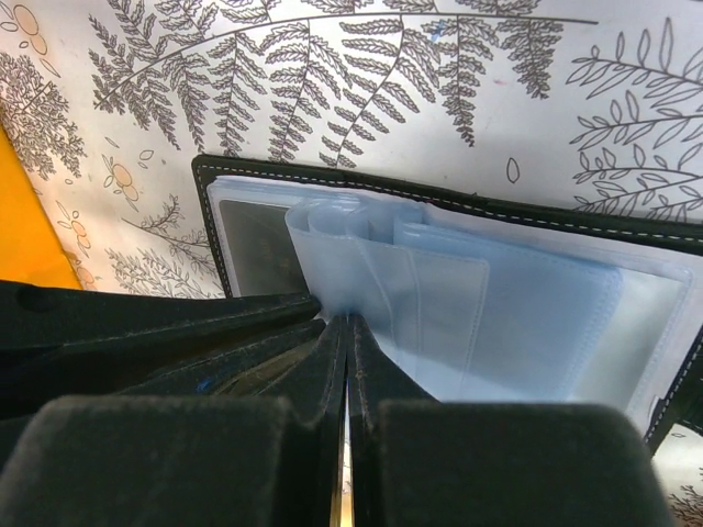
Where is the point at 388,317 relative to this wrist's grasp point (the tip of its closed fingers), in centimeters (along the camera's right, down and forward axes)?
(1.3, -0.4, -0.9)

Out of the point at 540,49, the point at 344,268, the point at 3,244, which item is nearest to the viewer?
the point at 540,49

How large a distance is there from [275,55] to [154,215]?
0.097m

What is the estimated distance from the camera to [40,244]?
22.3cm

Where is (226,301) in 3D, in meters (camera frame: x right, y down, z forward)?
(-0.038, 0.010, 0.129)

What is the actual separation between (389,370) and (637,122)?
75 mm

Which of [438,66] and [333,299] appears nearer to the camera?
[438,66]

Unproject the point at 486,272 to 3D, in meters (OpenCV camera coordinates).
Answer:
(0.036, 0.001, 0.116)

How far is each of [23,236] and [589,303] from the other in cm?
25.0

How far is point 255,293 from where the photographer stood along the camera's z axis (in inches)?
6.42

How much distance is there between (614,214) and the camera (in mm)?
102

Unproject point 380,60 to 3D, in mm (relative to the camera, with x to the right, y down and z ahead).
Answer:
(7, -51, 106)

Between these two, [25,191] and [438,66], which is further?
[25,191]

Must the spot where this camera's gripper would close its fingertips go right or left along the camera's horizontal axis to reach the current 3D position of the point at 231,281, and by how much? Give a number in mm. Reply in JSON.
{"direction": "left", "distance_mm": 45}

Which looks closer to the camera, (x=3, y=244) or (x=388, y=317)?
(x=388, y=317)

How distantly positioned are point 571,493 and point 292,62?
0.117 meters

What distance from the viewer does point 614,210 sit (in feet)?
0.332

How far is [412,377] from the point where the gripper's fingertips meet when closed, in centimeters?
2.9

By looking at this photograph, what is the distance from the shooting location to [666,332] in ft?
0.343

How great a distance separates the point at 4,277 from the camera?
0.683 feet

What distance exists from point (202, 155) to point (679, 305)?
146 mm

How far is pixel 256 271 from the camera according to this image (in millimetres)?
157

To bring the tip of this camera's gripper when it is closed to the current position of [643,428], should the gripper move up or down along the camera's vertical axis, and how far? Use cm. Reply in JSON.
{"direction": "down", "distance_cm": 2.6}

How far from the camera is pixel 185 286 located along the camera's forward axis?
20.1 cm

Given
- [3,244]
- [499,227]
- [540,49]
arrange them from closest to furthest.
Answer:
[540,49]
[499,227]
[3,244]

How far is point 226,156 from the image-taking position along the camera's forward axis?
146 mm

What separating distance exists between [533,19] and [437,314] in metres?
0.079
